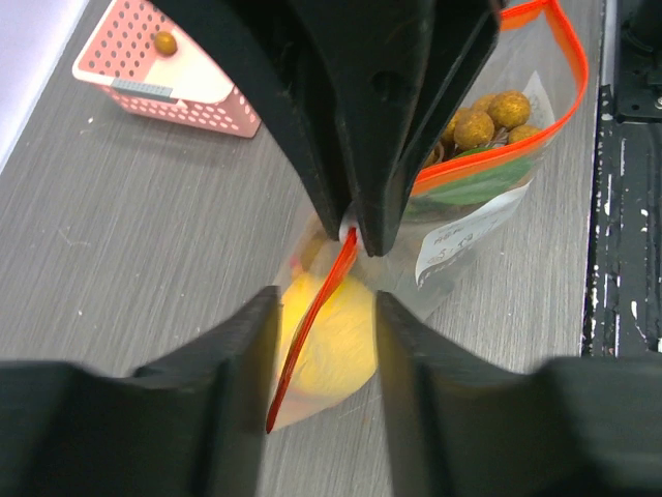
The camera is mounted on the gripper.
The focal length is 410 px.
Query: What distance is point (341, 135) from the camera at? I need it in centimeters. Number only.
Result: 9.8
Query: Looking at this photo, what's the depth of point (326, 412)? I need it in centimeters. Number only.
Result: 35.5
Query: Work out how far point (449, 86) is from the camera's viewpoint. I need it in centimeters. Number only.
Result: 12.1
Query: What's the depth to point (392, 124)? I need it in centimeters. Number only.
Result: 8.7
